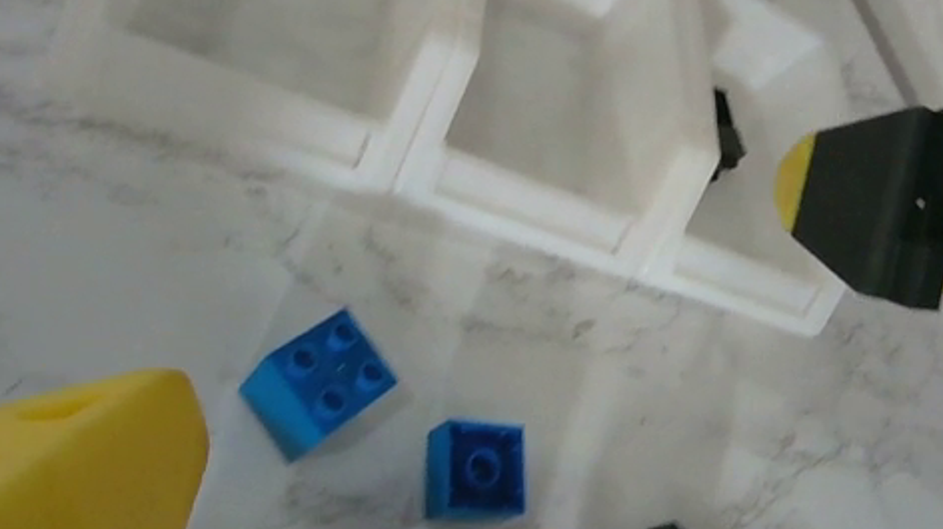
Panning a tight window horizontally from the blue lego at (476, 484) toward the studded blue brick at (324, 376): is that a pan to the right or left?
left

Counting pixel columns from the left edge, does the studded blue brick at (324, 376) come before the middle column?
yes

